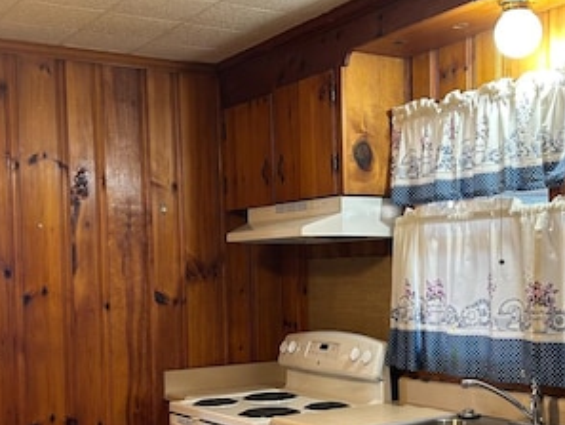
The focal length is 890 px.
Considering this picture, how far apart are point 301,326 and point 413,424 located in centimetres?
131

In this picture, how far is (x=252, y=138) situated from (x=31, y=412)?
1470 millimetres

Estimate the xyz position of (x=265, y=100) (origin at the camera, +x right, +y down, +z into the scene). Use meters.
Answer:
(-0.07, -0.47, 3.84)

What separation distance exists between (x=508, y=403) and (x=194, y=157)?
1.94 meters

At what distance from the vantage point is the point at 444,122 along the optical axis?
10.3 ft

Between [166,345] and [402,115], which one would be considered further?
[166,345]

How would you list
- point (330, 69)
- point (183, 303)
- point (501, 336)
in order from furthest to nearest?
1. point (183, 303)
2. point (330, 69)
3. point (501, 336)

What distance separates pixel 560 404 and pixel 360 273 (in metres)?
1.22

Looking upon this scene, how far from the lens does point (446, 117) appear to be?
3126 mm

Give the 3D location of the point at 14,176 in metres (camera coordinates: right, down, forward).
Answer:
(-1.08, -0.14, 3.74)

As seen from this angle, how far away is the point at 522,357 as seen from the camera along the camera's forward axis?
9.21 ft

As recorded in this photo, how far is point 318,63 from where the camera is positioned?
3.52 meters

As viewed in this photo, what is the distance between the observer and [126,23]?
11.5 feet

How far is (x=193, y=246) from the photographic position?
4089mm

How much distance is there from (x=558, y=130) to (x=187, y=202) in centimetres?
191

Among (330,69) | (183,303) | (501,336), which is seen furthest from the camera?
(183,303)

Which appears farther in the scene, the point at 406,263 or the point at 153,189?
the point at 153,189

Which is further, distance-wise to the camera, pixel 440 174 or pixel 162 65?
pixel 162 65

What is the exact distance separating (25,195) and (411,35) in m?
1.71

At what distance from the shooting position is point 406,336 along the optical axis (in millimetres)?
3270

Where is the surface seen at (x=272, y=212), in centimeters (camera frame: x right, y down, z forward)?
(-4, 0, 378)

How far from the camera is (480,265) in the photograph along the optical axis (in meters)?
3.00

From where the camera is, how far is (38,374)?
12.2ft
